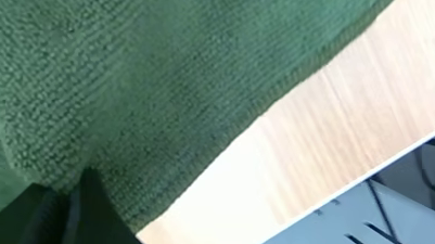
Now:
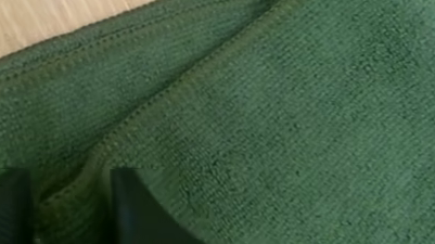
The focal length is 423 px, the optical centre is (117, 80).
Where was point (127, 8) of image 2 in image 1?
out of view
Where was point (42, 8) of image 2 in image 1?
out of view
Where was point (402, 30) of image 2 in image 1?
out of view
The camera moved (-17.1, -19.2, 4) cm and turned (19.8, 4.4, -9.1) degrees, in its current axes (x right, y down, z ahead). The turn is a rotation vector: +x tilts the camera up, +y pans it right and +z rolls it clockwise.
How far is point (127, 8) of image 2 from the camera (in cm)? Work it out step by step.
Same point in image 1: out of view, so can't triangulate
Depth ≈ 15.9 cm
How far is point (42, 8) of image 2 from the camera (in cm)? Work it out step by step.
Same point in image 1: out of view, so can't triangulate
Depth ≈ 15.2 cm
